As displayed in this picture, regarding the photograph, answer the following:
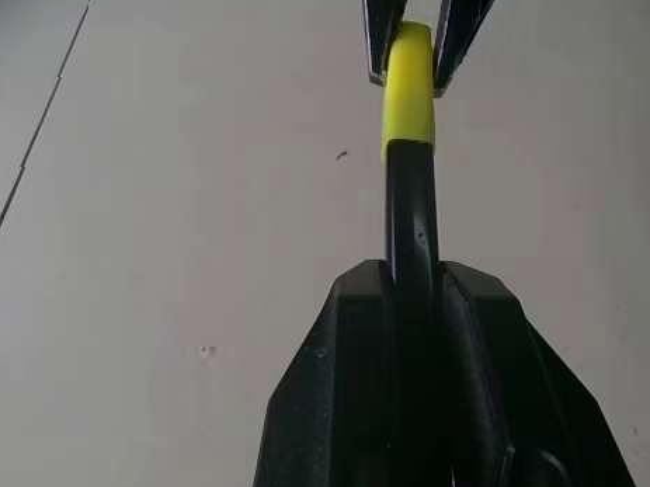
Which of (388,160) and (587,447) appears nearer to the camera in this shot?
(587,447)

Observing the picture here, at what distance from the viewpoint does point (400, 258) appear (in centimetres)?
8.9

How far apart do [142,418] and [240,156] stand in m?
0.11

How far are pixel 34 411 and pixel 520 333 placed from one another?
181 millimetres

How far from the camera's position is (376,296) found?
0.07 m

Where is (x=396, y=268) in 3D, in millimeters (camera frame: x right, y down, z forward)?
(12, 4, 89)

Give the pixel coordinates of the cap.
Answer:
[407,108]

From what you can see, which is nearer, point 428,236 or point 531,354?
point 531,354

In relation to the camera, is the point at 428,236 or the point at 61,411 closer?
the point at 428,236

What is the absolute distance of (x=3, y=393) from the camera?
0.654 ft

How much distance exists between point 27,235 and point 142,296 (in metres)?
0.07

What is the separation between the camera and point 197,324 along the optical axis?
0.20m

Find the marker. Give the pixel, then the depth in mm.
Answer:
[410, 208], 93 mm

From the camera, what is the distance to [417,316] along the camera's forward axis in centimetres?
8.4

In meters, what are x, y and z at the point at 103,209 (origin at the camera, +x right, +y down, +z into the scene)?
(-0.092, -0.014, 0.234)

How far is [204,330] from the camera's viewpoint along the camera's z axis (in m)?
0.20

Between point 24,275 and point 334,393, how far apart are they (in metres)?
0.20

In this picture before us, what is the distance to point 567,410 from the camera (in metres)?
0.06

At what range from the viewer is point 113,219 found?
231 millimetres
